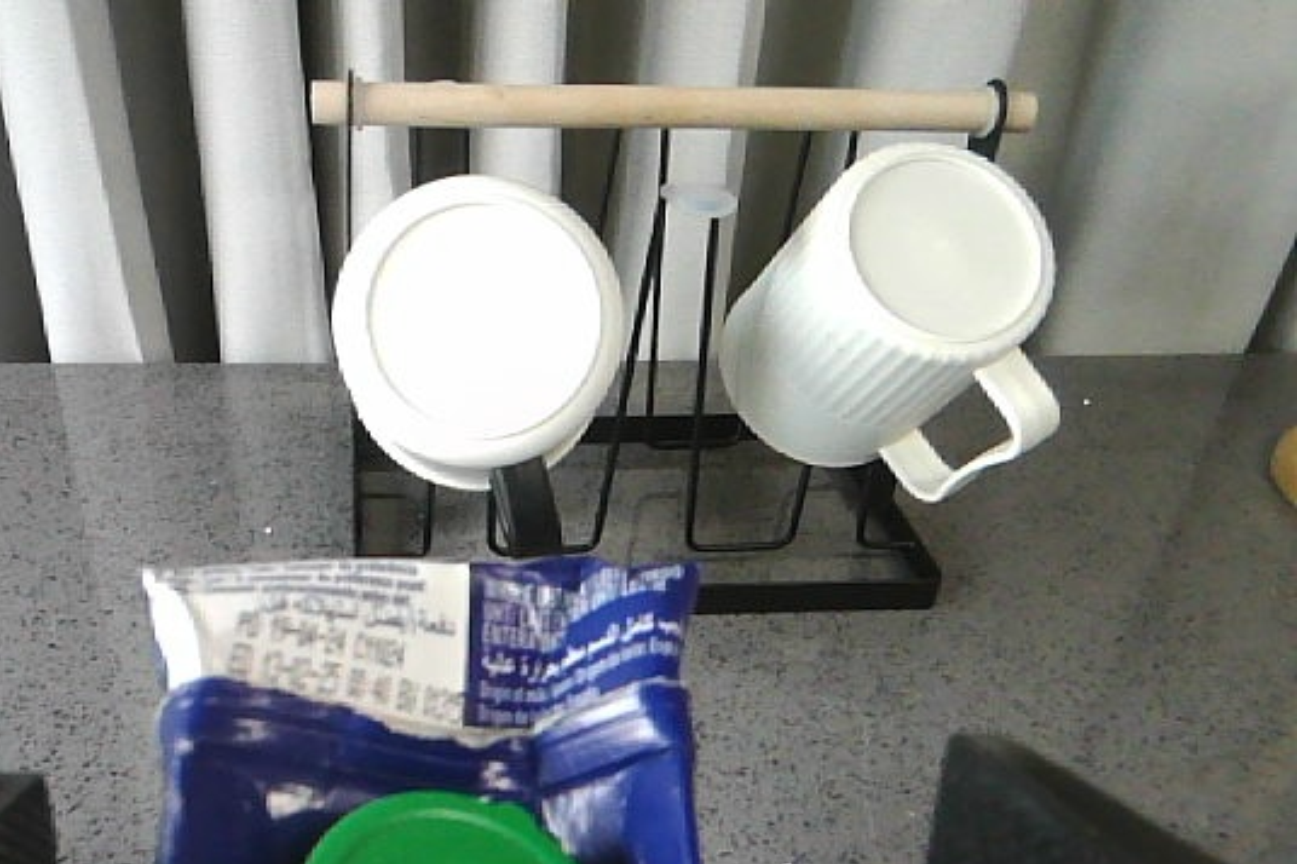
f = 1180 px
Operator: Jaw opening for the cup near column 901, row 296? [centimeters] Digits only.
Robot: 10.0
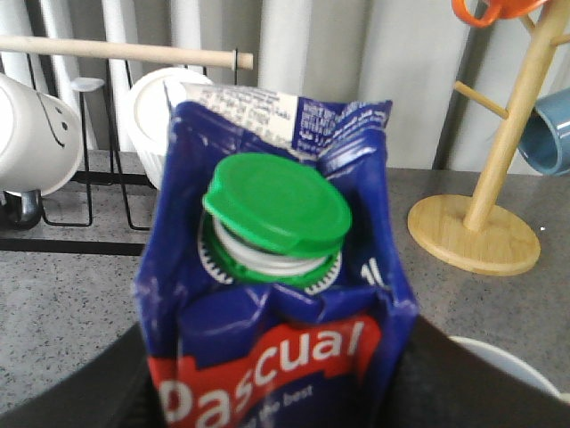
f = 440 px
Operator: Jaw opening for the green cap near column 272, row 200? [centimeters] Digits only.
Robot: 2.6
